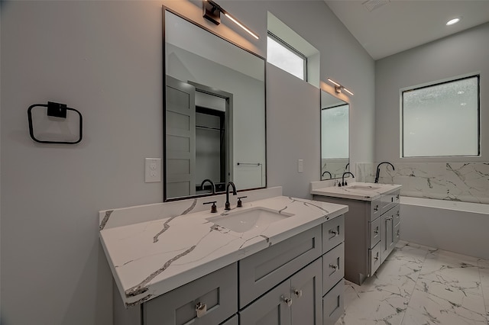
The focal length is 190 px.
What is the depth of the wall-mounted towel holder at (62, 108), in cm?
74.7
